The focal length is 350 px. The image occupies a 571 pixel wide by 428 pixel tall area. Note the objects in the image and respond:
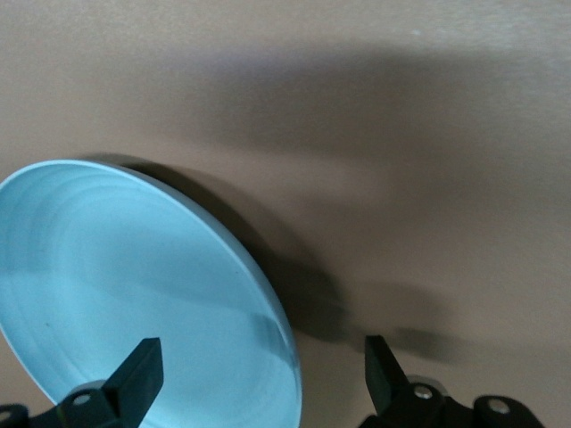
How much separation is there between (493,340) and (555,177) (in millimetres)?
70

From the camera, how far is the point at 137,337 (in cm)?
21.3

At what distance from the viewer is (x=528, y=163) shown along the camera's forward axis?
4.55 inches

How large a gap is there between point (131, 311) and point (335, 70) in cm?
17.7

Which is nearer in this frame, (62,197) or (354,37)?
(354,37)

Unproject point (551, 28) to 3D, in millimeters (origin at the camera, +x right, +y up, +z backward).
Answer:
(78, 56, -102)

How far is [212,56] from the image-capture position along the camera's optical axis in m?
0.139

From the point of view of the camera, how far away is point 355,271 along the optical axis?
0.152 m

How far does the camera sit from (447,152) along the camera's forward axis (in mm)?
123

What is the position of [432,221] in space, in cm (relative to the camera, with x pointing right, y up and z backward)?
(5.6, -0.2, -13.3)

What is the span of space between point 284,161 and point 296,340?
0.092 metres

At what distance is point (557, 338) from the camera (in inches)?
5.22

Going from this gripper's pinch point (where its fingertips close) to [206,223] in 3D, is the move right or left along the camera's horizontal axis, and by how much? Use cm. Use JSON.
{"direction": "left", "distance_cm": 2.2}

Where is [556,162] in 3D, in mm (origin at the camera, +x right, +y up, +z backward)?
(89, 17, -113)

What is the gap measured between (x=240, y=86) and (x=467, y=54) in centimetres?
8.2

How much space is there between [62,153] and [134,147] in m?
0.050

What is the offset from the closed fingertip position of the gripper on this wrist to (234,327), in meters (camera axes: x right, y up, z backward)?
(-0.017, 0.000, -0.018)

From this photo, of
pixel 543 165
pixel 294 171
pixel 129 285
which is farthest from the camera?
pixel 129 285

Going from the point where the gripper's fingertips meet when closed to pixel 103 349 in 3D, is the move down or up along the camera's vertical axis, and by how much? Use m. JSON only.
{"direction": "down", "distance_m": 0.030}

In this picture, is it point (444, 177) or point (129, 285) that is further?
point (129, 285)

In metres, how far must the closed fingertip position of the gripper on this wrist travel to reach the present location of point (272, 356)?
0.020

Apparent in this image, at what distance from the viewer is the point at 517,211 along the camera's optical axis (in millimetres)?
122

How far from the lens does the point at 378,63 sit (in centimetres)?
12.0

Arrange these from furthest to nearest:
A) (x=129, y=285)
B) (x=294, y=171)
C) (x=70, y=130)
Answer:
(x=129, y=285), (x=70, y=130), (x=294, y=171)

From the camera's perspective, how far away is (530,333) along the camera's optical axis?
135 mm

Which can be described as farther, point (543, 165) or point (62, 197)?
point (62, 197)

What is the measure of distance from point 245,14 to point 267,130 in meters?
0.043
